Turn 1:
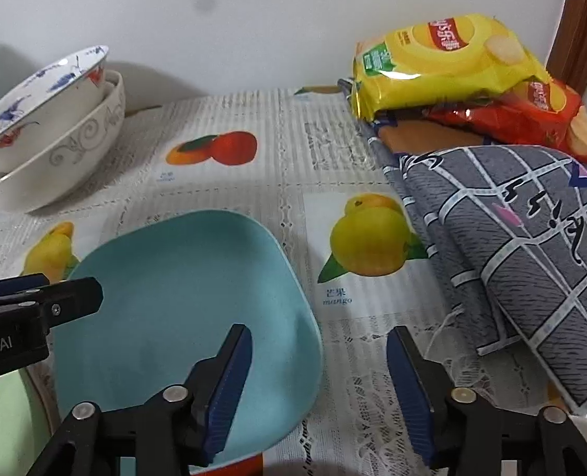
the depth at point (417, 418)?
73 millimetres
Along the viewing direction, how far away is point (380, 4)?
289 millimetres
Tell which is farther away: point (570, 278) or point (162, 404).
point (570, 278)
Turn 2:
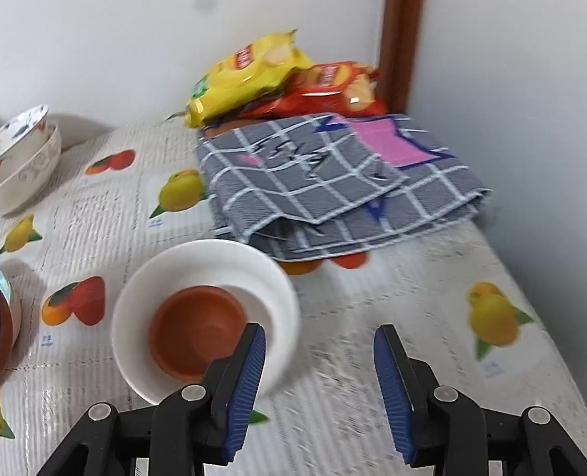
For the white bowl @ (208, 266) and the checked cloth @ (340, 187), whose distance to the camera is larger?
the checked cloth
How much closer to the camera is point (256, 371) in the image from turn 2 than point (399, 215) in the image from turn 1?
111 millimetres
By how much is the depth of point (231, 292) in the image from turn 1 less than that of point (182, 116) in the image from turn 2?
310 millimetres
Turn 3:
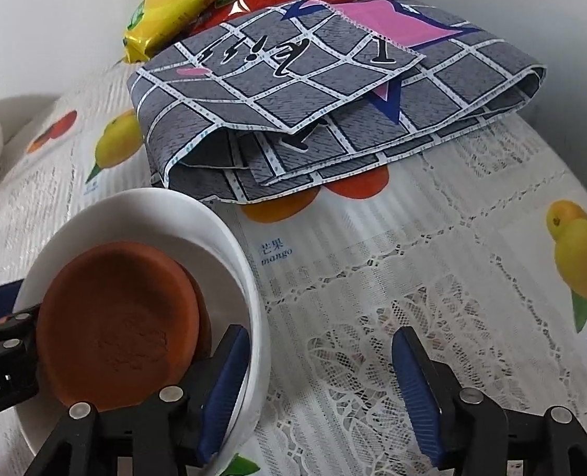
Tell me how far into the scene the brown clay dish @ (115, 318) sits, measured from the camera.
116 millimetres
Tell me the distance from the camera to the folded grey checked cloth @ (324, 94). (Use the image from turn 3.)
168 millimetres
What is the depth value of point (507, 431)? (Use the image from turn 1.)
57 millimetres
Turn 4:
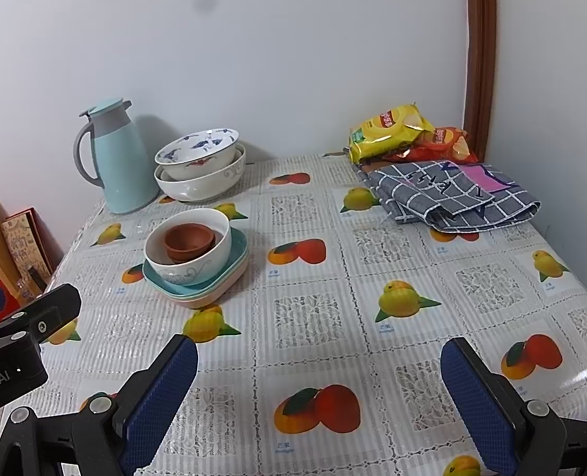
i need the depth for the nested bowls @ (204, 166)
569 millimetres
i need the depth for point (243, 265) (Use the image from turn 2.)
220 millimetres
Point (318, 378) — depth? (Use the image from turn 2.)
211 millimetres
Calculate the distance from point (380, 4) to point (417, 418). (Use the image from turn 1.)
391 millimetres
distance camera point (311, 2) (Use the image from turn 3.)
208 millimetres
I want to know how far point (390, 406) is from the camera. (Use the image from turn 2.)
83 millimetres
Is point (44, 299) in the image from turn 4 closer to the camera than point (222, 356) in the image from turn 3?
no
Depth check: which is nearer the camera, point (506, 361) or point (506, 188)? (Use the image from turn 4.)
point (506, 361)
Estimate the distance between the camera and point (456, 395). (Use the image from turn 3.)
69 millimetres
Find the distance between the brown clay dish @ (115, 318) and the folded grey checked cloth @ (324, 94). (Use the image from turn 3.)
154 millimetres
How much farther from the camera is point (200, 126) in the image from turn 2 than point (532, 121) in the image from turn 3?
137 millimetres
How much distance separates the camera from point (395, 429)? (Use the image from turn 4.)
249 millimetres
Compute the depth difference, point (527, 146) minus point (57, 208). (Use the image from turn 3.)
-52 millimetres
